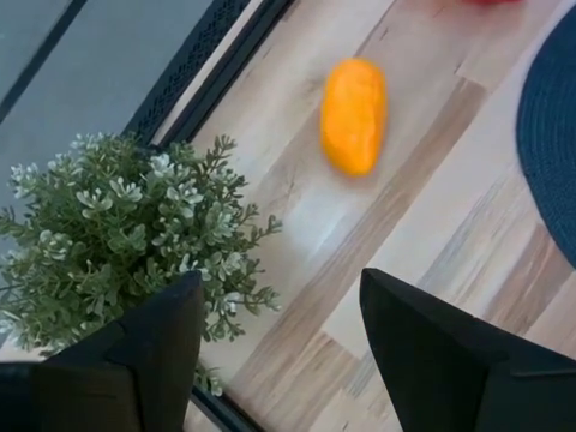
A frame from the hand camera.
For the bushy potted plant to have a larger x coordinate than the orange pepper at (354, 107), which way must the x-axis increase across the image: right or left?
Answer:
left
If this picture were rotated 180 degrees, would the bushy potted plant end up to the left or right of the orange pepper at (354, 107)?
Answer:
right
